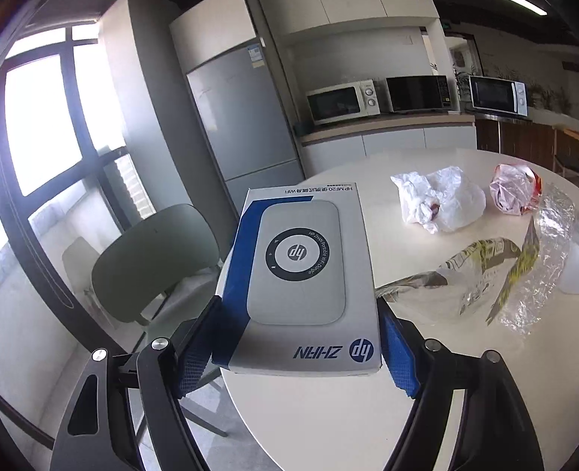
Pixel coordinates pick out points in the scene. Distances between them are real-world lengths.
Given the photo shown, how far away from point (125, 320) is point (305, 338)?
83.6 cm

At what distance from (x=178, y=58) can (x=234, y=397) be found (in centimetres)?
185.6

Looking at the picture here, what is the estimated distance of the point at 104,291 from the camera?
58.8 centimetres

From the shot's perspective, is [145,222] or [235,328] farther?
[145,222]

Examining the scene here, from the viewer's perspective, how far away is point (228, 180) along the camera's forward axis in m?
1.430

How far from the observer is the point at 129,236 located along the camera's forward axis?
699 mm

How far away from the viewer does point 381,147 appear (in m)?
1.246

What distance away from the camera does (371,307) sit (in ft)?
0.311

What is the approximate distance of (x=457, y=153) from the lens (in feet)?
1.623

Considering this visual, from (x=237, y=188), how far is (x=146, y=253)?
2.741ft

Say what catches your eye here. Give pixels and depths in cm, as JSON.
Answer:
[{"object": "boxed HP dongle carton", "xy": [300, 278], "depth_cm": 11.0}, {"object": "tabletop", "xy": [330, 417], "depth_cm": 13.0}]

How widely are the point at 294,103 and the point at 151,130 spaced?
94.8cm

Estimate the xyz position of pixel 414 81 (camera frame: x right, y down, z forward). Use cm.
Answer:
(78.0, -98.3, 106.0)

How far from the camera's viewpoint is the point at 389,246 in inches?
10.97

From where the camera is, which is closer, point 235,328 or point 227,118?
point 235,328

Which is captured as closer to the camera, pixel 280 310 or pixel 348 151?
pixel 280 310

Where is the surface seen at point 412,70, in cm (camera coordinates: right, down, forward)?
(96.2, -132.3, 128.6)

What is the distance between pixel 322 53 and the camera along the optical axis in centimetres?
137.8
